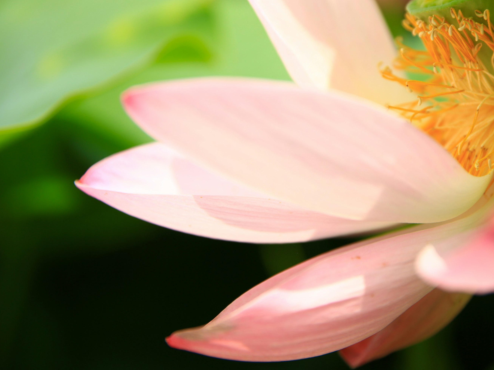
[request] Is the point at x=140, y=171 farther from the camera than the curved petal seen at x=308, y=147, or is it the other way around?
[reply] the point at x=140, y=171
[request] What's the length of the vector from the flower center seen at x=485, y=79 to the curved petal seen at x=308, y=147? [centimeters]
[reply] 8.5 cm
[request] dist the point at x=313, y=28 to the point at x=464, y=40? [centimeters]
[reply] 4.6 cm
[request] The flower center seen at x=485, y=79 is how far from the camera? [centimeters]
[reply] 25.7 cm
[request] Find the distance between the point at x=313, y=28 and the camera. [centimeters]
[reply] 25.0 cm
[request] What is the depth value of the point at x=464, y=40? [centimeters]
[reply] 25.1 cm
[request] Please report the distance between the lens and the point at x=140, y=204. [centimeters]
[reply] 22.7 cm
